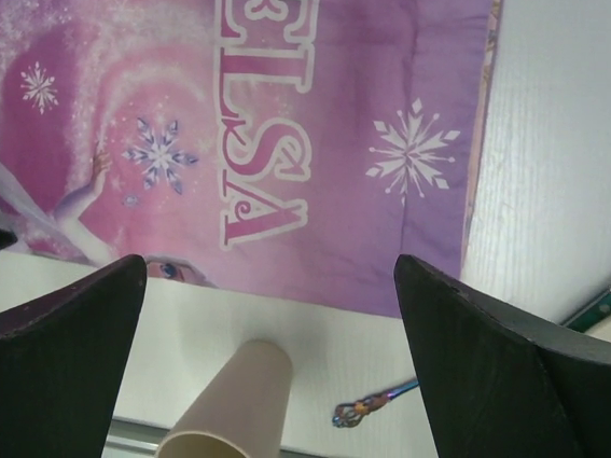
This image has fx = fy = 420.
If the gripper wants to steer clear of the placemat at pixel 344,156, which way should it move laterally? left
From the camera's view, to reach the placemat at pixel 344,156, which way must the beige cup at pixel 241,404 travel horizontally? right
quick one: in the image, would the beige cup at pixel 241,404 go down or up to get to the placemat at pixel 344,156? up
